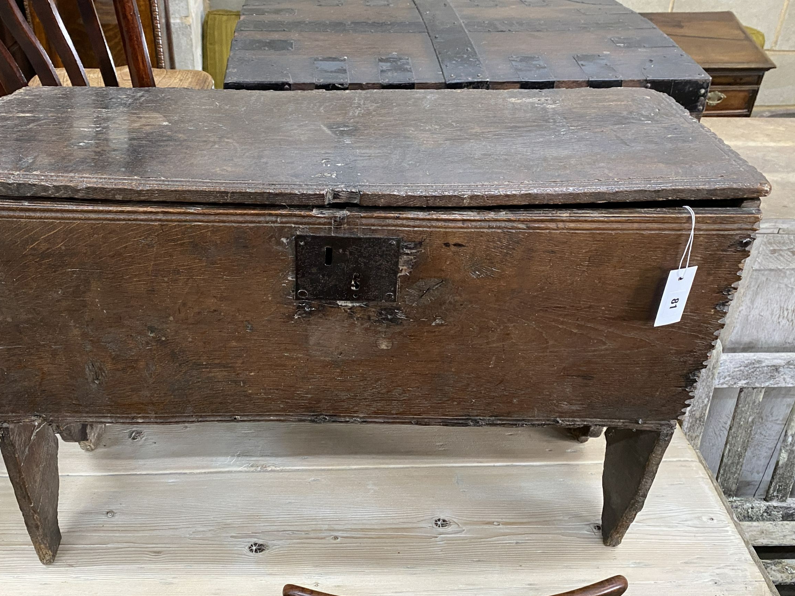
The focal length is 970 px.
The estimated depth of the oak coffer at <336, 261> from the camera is 110.7 cm.
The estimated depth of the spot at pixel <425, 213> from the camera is 108.3 cm.
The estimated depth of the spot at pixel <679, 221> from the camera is 107.8 cm.
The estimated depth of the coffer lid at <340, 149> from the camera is 117.1 cm.
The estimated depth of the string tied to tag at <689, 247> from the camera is 109.4 cm.
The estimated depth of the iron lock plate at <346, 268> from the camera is 111.2 cm.
